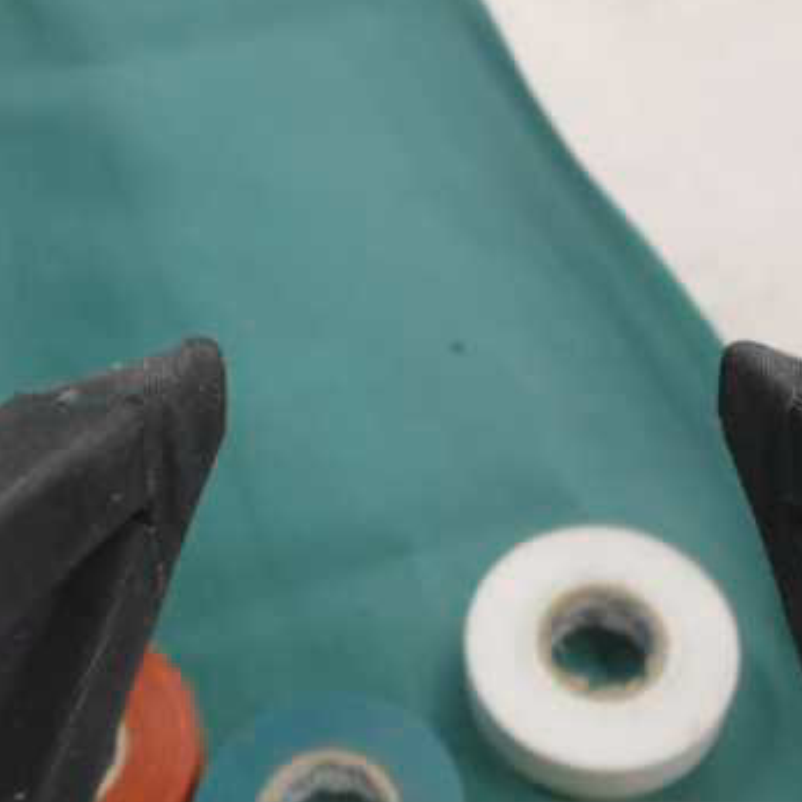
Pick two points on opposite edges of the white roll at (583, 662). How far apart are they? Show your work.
True size: about 7.5 cm
Endpoints: (467, 662), (738, 662)
Size in the image = 738 - 467 = 271 px
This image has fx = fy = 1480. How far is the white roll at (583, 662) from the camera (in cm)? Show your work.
Distance from the camera = focal length * true size / size in the image = 1480 * 7.5 / 271 = 41.0 cm
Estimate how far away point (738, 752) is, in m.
0.411
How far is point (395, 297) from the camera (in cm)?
52.5
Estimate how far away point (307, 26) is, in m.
0.628
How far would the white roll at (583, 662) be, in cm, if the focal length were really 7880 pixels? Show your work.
Distance from the camera = focal length * true size / size in the image = 7880 * 7.5 / 271 = 218.1 cm
